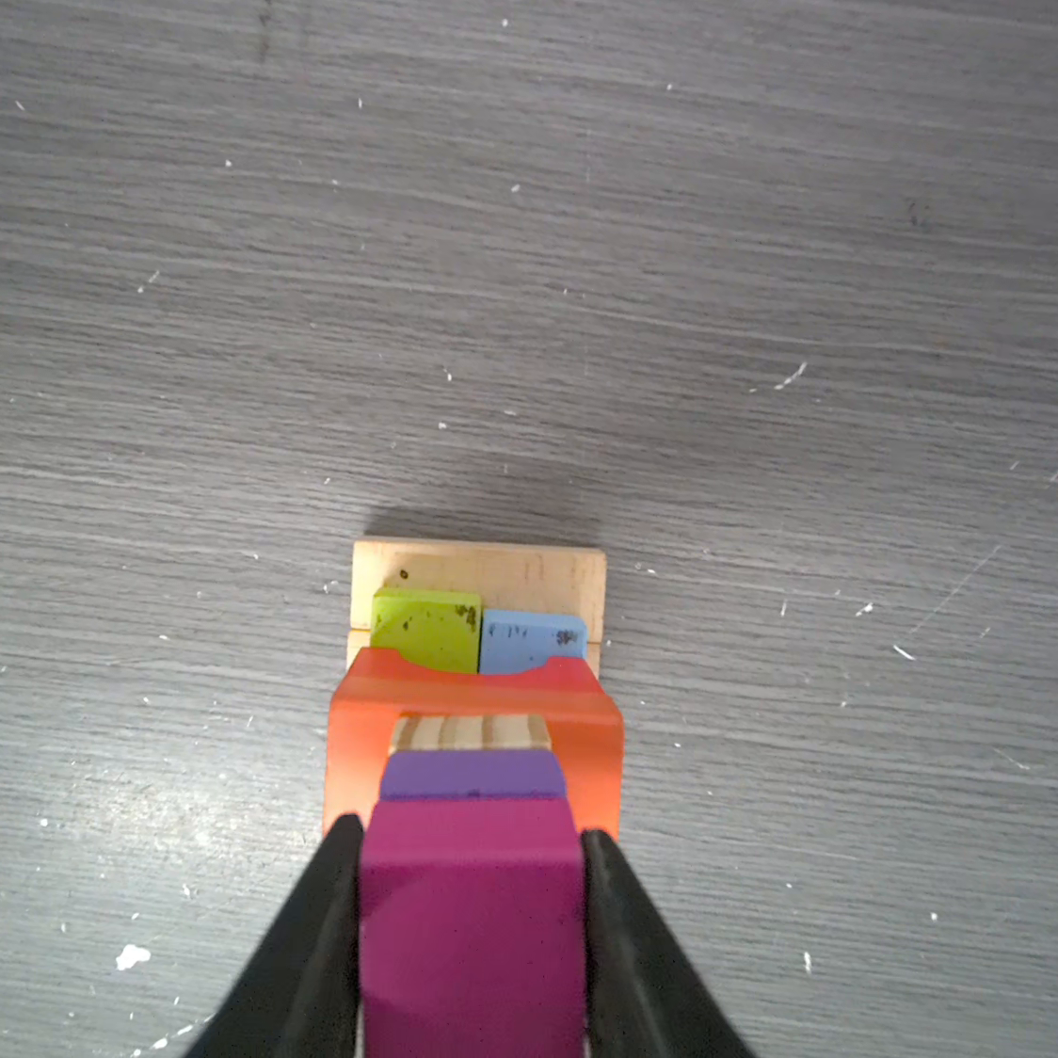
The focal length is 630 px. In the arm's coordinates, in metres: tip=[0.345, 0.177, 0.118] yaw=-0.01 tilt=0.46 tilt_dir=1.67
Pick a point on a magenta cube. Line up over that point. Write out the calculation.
Magenta cube: at (470, 927)
Going straight down, the gripper lands at: (474, 857)
Error right in the picture ≈ 0.001 m
Error up in the picture ≈ 0.003 m
Picture right, in the arm's axes = (cos(yaw), sin(yaw)) = (cos(-0.01), sin(-0.01)) = (1.000, -0.010)
Picture up, in the arm's axes = (-sin(yaw), cos(yaw)) = (0.010, 1.000)
Move = error right · picture right + error up · picture up = 0.001 · (1.000, -0.010) + 0.003 · (0.010, 1.000) = (0.001, 0.003) m
Target = tip + move = (0.345, 0.177) + (0.001, 0.003) = (0.346, 0.180) m
Length of the move = √(0.001² + 0.003²) = 0.003 m
Already lined up (within 0.02 m)? 0.003 < 0.02, so yes
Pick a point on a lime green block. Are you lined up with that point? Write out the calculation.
Lime green block: at (427, 628)
Going straight down, the gripper lands at: (474, 857)
Error right in the picture ≈ -0.016 m
Error up in the picture ≈ 0.017 m
Picture right, in the arm's axes = (cos(yaw), sin(yaw)) = (cos(-0.01), sin(-0.01)) = (1.000, -0.010)
Picture up, in the arm's axes = (-sin(yaw), cos(yaw)) = (0.010, 1.000)
Move = error right · picture right + error up · picture up = -0.016 · (1.000, -0.010) + 0.017 · (0.010, 1.000) = (-0.016, 0.017) m
Target = tip + move = (0.345, 0.177) + (-0.016, 0.017) = (0.329, 0.194) m
Length of the move = √((-0.016)² + 0.017²) = 0.023 m
Lined up (within 0.02 m)? 0.023 ≥ 0.02, so no
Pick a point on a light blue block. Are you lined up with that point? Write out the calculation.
Light blue block: at (529, 642)
Going straight down, the gripper lands at: (474, 857)
Error right in the picture ≈ 0.011 m
Error up in the picture ≈ 0.014 m
Picture right, in the arm's axes = (cos(yaw), sin(yaw)) = (cos(-0.01), sin(-0.01)) = (1.000, -0.010)
Picture up, in the arm's axes = (-sin(yaw), cos(yaw)) = (0.010, 1.000)
Move = error right · picture right + error up · picture up = 0.011 · (1.000, -0.010) + 0.014 · (0.010, 1.000) = (0.011, 0.014) m
Target = tip + move = (0.345, 0.177) + (0.011, 0.014) = (0.356, 0.191) m
Length of the move = √(0.011² + 0.014²) = 0.018 m
Lined up (within 0.02 m)? 0.018 < 0.02, so yes
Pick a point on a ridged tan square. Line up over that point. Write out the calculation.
Ridged tan square: at (470, 731)
Going straight down, the gripper lands at: (474, 857)
Error right in the picture ≈ -0.001 m
Error up in the picture ≈ 0.011 m
Picture right, in the arm's axes = (cos(yaw), sin(yaw)) = (cos(-0.01), sin(-0.01)) = (1.000, -0.010)
Picture up, in the arm's axes = (-sin(yaw), cos(yaw)) = (0.010, 1.000)
Move = error right · picture right + error up · picture up = -0.001 · (1.000, -0.010) + 0.011 · (0.010, 1.000) = (-0.001, 0.011) m
Target = tip + move = (0.345, 0.177) + (-0.001, 0.011) = (0.344, 0.188) m
Length of the move = √((-0.001)² + 0.011²) = 0.011 m
Already lined up (within 0.02 m)? 0.011 < 0.02, so yes
